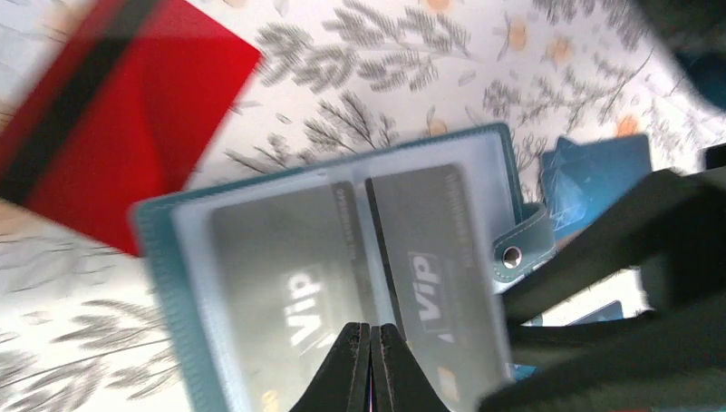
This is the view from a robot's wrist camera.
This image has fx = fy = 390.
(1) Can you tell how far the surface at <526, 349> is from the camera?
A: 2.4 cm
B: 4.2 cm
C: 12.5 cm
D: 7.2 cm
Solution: C
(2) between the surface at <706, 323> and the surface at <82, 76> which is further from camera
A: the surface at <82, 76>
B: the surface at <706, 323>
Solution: A
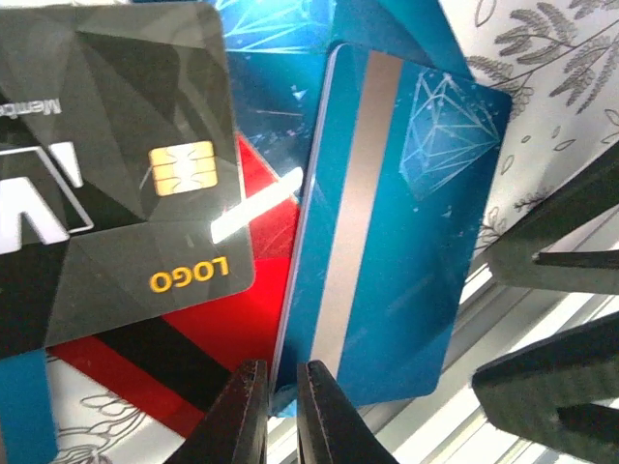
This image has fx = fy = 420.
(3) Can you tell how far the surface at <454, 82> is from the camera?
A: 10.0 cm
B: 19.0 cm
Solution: A
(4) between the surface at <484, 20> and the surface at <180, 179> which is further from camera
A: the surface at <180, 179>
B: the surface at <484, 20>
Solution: B
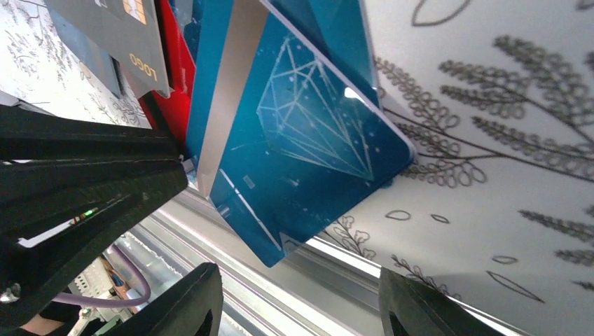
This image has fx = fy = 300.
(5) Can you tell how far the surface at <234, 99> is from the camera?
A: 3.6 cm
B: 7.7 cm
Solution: B
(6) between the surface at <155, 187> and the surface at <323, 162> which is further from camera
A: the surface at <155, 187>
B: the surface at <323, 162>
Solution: A
